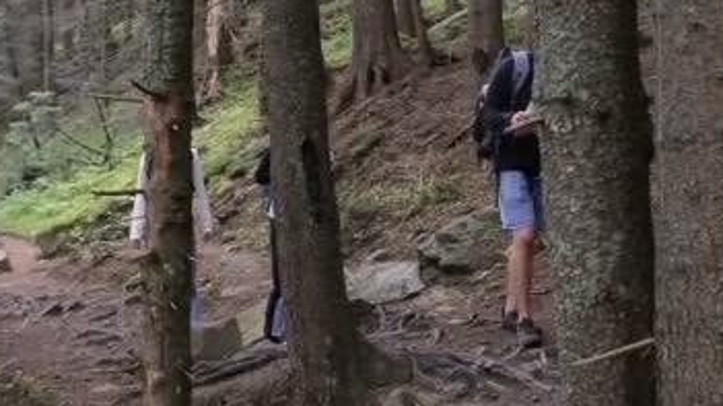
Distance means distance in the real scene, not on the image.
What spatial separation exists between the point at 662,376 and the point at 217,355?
5.63m

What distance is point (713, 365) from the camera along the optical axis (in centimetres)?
307

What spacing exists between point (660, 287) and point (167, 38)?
254 centimetres

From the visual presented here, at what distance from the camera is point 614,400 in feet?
11.7

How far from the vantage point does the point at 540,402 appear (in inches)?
251

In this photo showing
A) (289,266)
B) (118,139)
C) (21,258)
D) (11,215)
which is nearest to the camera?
(289,266)

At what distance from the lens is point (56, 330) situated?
38.4ft

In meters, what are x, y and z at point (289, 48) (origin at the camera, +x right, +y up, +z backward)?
(-0.40, 0.87, -6.39)

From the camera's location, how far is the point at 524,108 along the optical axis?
7.09 metres

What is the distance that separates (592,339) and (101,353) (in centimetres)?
747

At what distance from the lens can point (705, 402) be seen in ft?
10.1

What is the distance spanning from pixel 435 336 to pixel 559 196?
4.49 m

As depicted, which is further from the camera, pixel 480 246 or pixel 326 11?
pixel 326 11

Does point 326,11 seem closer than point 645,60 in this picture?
No

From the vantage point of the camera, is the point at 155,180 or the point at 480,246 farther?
the point at 480,246

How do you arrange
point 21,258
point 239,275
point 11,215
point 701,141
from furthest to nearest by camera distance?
point 11,215
point 21,258
point 239,275
point 701,141

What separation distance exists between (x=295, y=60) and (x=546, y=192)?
295cm

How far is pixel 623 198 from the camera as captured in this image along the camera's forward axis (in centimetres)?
359

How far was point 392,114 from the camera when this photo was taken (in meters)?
14.5

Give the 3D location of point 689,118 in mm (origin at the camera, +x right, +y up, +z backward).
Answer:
(913, 236, -3085)

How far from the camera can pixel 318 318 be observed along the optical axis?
651 centimetres

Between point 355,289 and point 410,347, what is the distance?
2232 millimetres

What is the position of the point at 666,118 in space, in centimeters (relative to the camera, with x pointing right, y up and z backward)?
(87, 24, -316)
